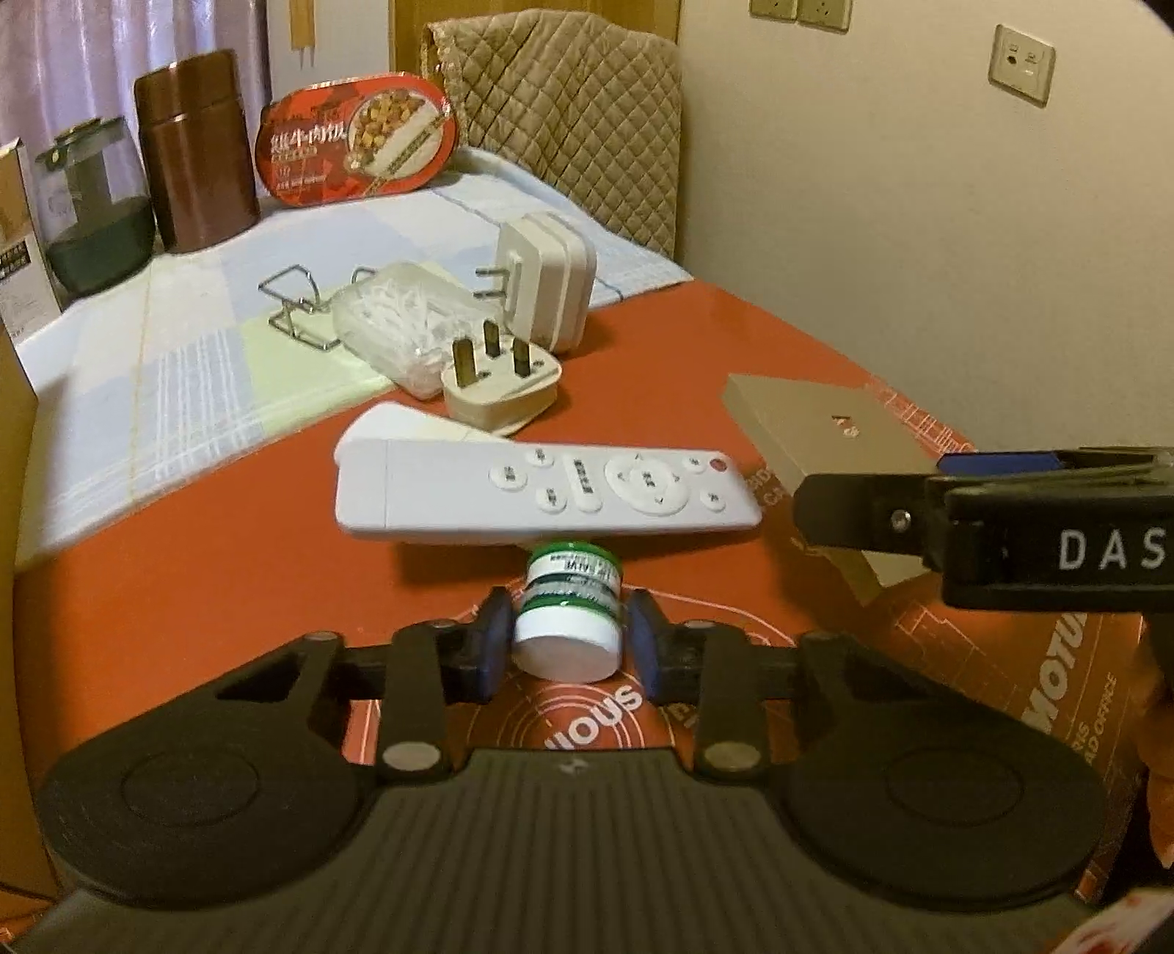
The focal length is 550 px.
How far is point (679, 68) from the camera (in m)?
0.691
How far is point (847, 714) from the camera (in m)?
0.064
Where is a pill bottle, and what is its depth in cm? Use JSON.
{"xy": [569, 634], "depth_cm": 14.1}
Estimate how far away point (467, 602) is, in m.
0.181
